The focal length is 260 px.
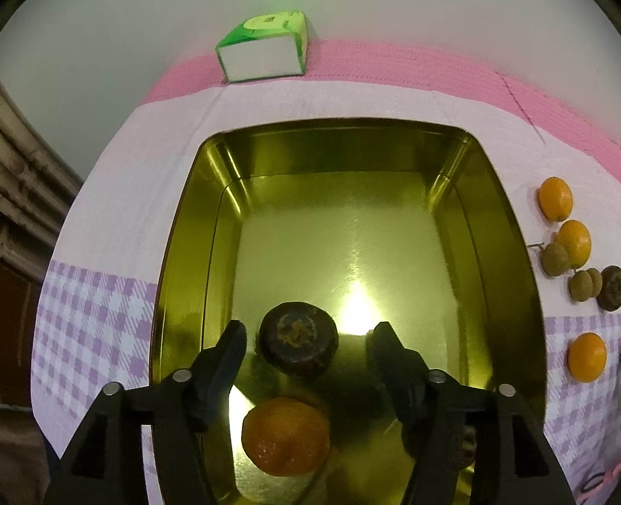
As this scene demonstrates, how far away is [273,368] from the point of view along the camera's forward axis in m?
0.127

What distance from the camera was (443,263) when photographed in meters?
0.144

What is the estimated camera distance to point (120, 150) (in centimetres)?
22.7

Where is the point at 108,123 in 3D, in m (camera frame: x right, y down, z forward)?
(-0.505, -0.329, 0.429)

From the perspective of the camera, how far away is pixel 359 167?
171mm

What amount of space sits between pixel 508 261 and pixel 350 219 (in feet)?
0.327

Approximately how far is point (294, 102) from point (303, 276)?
17.9 cm

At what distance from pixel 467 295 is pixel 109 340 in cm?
24.8

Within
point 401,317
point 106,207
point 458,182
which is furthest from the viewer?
point 106,207

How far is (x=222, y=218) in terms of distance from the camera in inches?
6.41

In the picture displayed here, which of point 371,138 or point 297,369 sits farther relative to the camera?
point 371,138

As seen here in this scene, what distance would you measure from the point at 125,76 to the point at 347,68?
0.453 m

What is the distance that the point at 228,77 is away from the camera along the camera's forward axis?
247 mm

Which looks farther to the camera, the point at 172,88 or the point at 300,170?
the point at 172,88

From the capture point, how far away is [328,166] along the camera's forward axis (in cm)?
17.0

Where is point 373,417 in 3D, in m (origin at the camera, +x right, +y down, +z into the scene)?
(0.034, 0.087, 0.112)

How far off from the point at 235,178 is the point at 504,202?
17.4cm

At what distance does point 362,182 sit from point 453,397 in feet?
0.469

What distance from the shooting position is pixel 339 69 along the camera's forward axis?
0.823 ft

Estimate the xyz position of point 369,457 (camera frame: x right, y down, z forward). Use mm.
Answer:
(32, 110, 102)

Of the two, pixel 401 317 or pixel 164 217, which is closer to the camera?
pixel 401 317

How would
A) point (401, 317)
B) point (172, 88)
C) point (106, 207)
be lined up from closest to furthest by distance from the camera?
point (401, 317), point (106, 207), point (172, 88)

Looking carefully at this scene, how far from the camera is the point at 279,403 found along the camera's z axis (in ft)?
0.322
